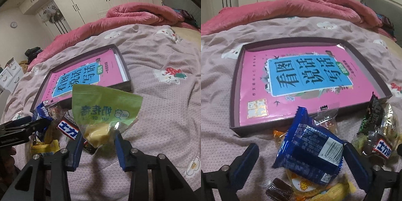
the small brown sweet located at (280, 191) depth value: 90 millimetres
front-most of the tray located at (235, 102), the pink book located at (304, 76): the tray
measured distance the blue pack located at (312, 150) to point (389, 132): 139 millimetres
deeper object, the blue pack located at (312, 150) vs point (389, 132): point (389, 132)
